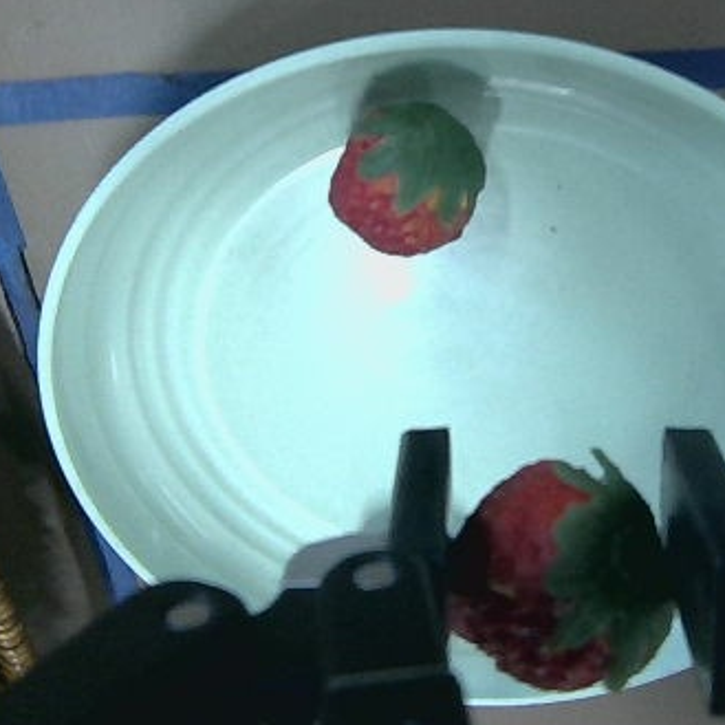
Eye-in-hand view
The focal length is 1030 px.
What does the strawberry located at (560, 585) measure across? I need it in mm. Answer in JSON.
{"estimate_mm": 31}
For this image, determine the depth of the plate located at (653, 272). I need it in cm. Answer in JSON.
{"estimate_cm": 23.5}
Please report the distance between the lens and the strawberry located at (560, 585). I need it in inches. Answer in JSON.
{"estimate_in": 5.4}
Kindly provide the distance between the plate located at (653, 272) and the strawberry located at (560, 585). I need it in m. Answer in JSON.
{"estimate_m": 0.110}
